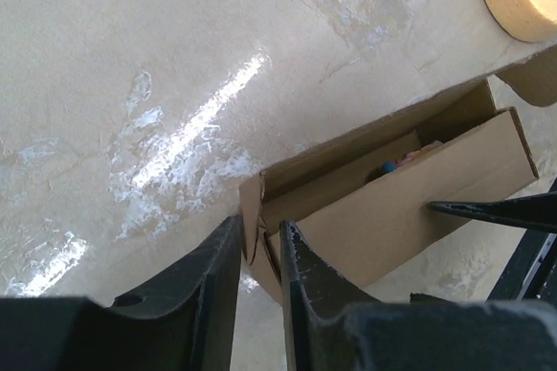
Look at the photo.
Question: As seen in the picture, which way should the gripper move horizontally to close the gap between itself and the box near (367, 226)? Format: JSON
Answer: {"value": "right"}

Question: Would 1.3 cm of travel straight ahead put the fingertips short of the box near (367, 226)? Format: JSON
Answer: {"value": true}

